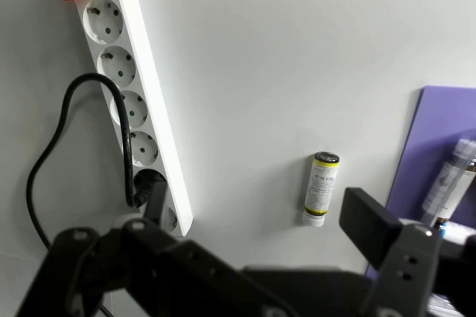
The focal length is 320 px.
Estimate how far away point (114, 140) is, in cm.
38.7
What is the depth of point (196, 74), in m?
0.333
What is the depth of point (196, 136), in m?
0.358
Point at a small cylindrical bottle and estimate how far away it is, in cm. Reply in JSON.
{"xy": [326, 160], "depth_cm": 31.5}
